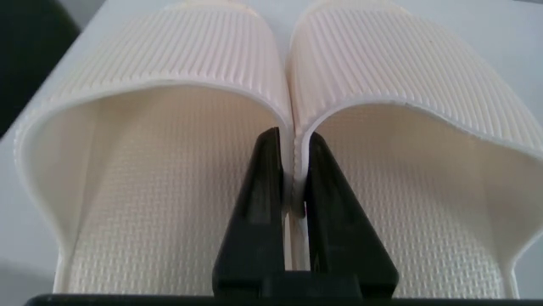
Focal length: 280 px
Give the depth of the spot at (28, 82) relative to the camera.
[A] 0.142 m
[B] 0.408 m
[C] 0.084 m
[D] 0.241 m
Answer: [B]
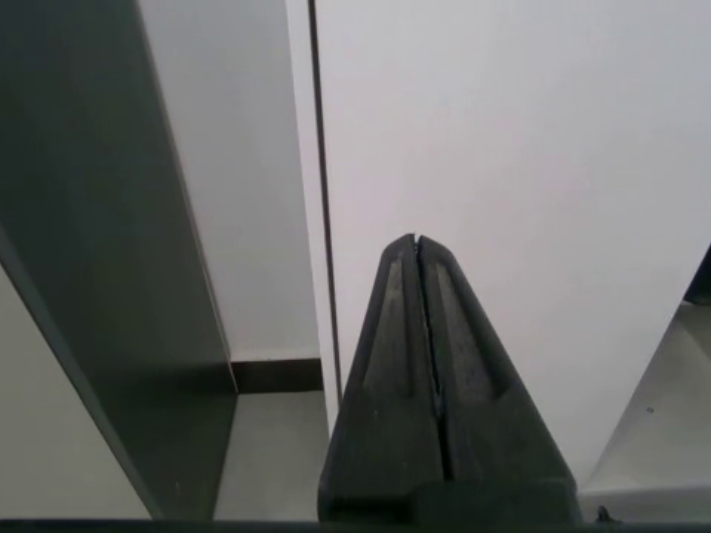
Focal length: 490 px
Give the depth of the closed door at (573, 176) relative to the camera.
[A] 0.082 m
[B] 0.317 m
[C] 0.162 m
Answer: [B]
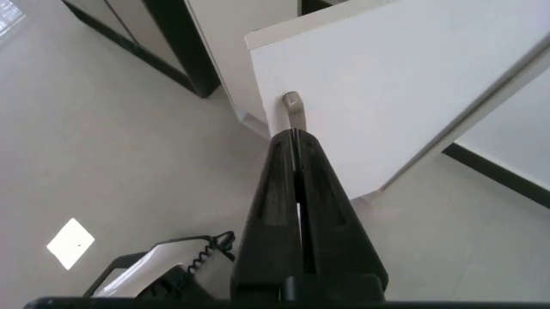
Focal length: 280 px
Give the depth of the spot at (112, 49) relative to the camera.
[A] 0.615 m
[B] 0.283 m
[C] 1.337 m
[D] 0.130 m
Answer: [C]
